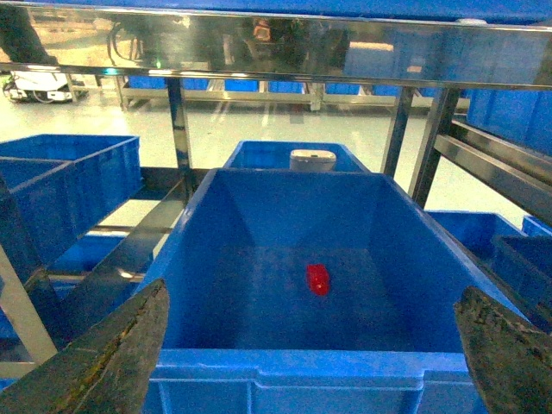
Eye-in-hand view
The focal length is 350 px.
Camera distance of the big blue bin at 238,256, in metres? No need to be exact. 0.70 m
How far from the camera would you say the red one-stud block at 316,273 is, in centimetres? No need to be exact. 60 cm
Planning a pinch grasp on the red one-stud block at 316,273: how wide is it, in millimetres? 38 mm
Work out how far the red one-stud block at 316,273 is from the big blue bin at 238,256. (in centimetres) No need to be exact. 18 cm
